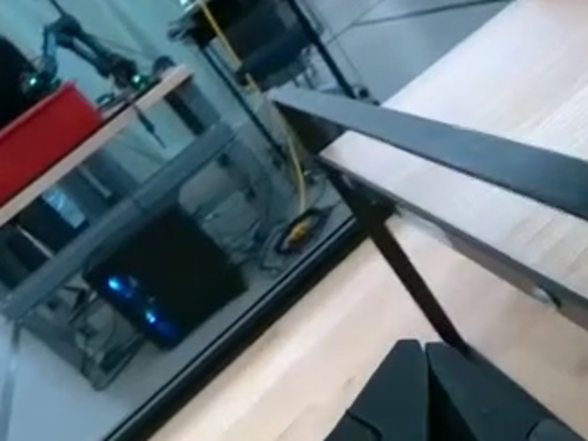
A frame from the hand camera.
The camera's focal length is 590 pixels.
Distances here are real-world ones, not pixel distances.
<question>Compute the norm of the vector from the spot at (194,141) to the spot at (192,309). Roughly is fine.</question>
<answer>67 cm</answer>
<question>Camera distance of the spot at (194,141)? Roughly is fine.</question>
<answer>243 cm</answer>
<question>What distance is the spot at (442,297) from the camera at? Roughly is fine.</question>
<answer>38 cm</answer>
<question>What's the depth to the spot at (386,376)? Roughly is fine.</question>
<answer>9 cm</answer>
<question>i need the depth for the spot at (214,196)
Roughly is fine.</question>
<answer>250 cm</answer>
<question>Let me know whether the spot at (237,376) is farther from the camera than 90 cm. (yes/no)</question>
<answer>no</answer>
